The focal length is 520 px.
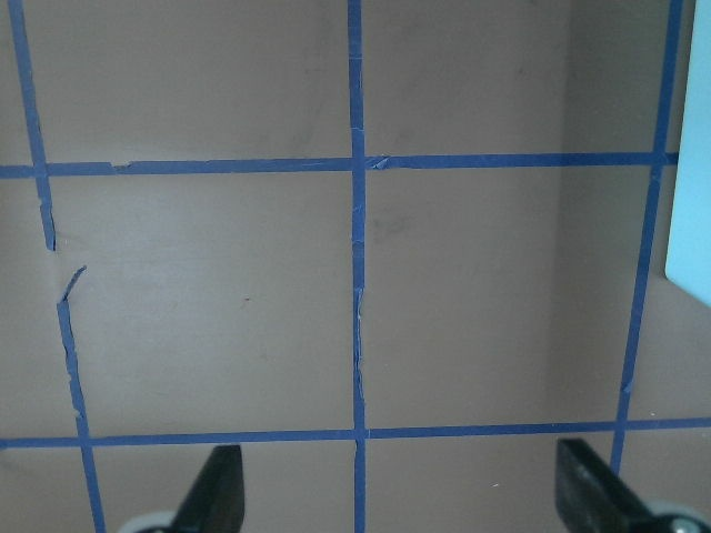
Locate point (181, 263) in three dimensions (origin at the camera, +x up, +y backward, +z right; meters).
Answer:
(0.002, -0.421, -0.144)

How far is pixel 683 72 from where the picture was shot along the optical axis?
0.39m

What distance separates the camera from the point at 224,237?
1.365 ft

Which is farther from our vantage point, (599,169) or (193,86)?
(599,169)

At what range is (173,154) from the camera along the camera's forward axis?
398 mm

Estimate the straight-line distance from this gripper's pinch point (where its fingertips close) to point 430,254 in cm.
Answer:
27.7

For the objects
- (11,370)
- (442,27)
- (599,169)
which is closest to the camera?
(442,27)

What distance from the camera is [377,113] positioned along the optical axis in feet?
1.29

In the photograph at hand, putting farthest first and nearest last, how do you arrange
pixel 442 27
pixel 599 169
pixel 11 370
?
pixel 11 370
pixel 599 169
pixel 442 27

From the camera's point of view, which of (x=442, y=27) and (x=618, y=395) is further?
(x=618, y=395)

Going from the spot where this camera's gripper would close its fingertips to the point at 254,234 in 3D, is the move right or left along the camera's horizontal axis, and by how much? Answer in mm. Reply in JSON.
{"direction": "left", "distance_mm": 95}

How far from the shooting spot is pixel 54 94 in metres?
0.38

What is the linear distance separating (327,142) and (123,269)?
19.5 cm

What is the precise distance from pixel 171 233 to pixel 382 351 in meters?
0.20

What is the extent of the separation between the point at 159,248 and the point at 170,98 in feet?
0.38

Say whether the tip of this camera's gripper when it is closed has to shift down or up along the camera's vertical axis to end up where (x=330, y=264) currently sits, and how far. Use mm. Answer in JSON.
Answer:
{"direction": "up", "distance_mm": 59}

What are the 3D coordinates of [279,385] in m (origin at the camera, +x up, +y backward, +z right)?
(-0.105, -0.454, -0.069)

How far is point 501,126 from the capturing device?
1.307 ft

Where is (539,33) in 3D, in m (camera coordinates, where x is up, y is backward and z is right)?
(0.172, -0.381, 0.134)

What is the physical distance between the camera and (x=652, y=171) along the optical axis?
411mm

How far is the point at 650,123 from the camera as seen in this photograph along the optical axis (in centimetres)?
40.1

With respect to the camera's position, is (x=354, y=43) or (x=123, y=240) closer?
(x=354, y=43)

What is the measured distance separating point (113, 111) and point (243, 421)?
27.8cm

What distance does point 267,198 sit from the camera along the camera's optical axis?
0.41 m

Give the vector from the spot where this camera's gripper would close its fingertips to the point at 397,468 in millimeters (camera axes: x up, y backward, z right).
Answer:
(-129, -319, 25)

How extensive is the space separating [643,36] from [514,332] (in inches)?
9.83

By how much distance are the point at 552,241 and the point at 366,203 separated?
157 millimetres
